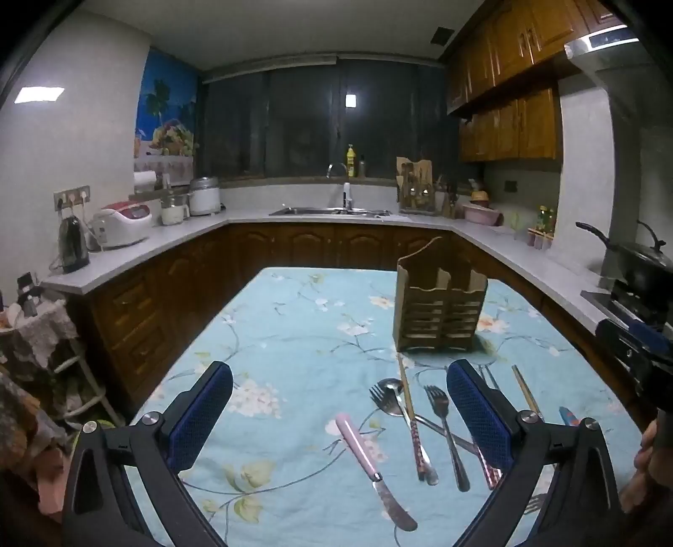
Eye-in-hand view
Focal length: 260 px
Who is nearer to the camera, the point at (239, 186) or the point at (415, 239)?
the point at (415, 239)
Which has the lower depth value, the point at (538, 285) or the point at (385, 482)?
the point at (385, 482)
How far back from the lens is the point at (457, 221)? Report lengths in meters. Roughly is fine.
1.8 m
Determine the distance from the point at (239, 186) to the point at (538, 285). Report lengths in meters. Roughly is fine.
2.2 m
